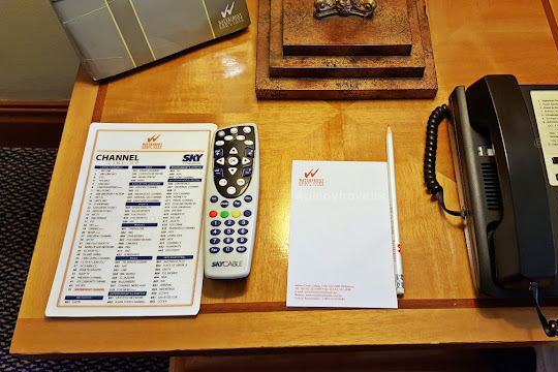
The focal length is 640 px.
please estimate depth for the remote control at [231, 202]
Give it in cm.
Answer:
approx. 63.4 cm
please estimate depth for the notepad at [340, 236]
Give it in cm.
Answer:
approx. 64.8 cm
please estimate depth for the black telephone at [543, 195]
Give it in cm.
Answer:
approx. 59.3 cm
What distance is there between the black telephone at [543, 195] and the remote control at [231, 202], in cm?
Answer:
approx. 29.5 cm
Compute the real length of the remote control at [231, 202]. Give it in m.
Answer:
approx. 0.151 m
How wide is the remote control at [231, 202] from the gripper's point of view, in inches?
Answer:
approx. 1.9 in
